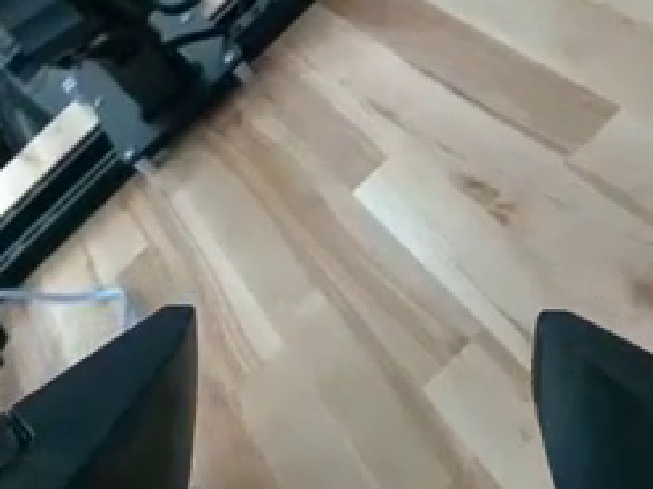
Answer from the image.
1000 mm: is the surface at [469, 244] farther than that from the camera?
=> no
Compute the depth of the surface at [67, 146] in camera coordinates.
=> 763 mm
Please report how much more distance separates the camera from the surface at [125, 51] than from the surface at [260, 392].
=> 157 mm
Which of these is closer to the viewer: the surface at [14, 455] or the surface at [500, 355]?
=> the surface at [14, 455]
If you measured straight from the surface at [500, 355] to the surface at [14, 455] with a ruler, what would you get?
=> 370 mm
What distance is the surface at [130, 220] from the camera at?
=> 669 mm
